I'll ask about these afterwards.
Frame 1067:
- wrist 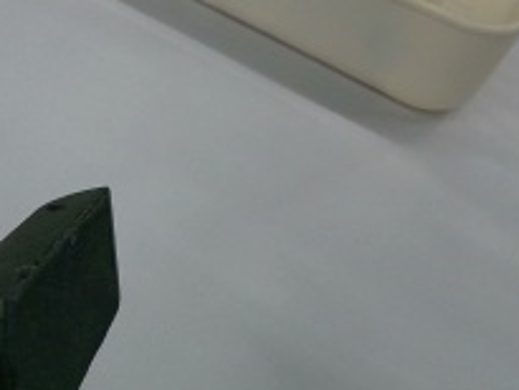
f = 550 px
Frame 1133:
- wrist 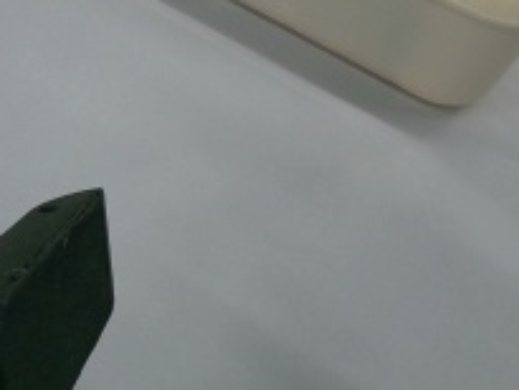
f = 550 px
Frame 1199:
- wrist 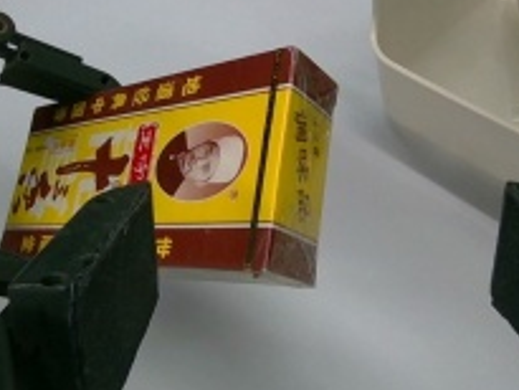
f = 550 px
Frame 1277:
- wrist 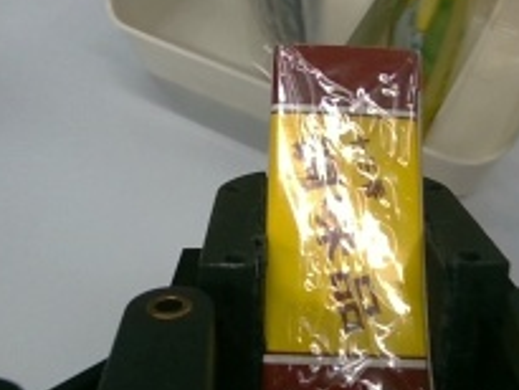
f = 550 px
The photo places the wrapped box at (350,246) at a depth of 0.084 m.
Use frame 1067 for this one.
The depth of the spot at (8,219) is 0.166 m.
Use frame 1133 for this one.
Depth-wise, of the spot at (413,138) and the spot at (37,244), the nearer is the spot at (37,244).
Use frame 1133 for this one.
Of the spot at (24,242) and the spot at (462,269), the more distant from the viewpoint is the spot at (462,269).
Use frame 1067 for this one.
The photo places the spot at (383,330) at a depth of 0.160 m.
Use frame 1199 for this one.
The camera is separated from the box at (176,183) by 0.153 m.
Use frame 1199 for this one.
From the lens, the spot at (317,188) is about 0.149 m away.
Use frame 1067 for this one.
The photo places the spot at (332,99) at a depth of 0.212 m.
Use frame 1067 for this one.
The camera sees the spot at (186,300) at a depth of 0.158 m.
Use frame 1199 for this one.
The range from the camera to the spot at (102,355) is 0.073 m.
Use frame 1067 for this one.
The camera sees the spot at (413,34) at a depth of 0.178 m.
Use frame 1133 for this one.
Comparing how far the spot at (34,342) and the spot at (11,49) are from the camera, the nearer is the spot at (34,342).
